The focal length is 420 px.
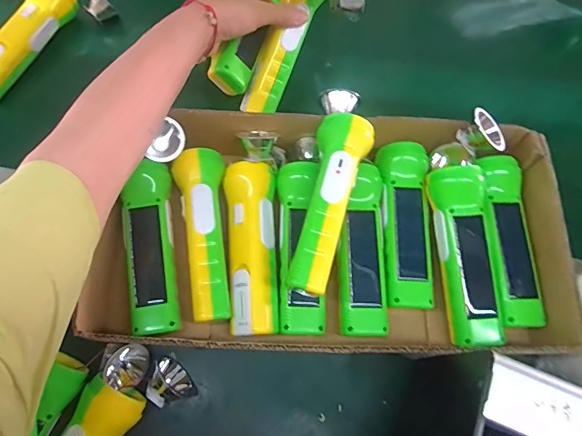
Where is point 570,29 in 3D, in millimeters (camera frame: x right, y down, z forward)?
(507, -345, 806)

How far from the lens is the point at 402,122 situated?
426mm

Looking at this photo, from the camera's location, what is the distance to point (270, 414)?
385 mm

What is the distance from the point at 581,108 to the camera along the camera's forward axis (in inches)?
31.99

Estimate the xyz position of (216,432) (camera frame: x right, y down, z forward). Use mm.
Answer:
(-66, 191, 372)

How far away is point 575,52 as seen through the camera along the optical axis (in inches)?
31.93

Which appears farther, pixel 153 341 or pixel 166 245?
pixel 166 245

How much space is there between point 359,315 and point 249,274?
10.5 cm

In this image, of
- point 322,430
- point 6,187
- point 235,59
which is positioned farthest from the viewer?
point 235,59

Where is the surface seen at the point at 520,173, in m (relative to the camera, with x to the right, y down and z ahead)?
(0.223, -0.043, 0.428)

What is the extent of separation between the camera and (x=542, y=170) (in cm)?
41.5

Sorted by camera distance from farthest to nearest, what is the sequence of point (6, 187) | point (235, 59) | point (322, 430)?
1. point (235, 59)
2. point (322, 430)
3. point (6, 187)

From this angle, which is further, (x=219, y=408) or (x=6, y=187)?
(x=219, y=408)

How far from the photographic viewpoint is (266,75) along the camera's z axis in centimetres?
46.1

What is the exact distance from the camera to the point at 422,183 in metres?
0.424

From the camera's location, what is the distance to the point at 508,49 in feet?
2.874

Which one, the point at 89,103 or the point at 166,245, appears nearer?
the point at 89,103

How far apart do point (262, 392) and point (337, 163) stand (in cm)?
22.1

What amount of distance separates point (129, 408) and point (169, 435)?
4.7cm

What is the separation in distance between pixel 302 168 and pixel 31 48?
36.1 centimetres

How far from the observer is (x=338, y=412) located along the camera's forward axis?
388mm

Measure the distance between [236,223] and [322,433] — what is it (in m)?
0.205

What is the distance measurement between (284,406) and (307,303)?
99mm
